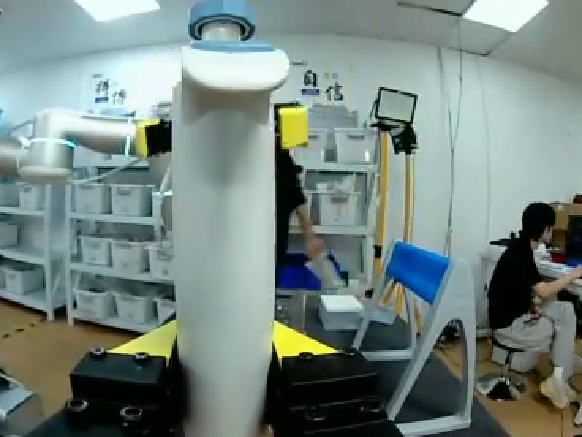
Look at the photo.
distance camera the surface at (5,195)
7.7 feet

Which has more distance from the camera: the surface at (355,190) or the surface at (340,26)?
The surface at (340,26)

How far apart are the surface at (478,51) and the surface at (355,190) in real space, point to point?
7.0 feet

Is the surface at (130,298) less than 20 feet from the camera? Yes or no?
Yes

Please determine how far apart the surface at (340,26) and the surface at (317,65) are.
1.4 feet

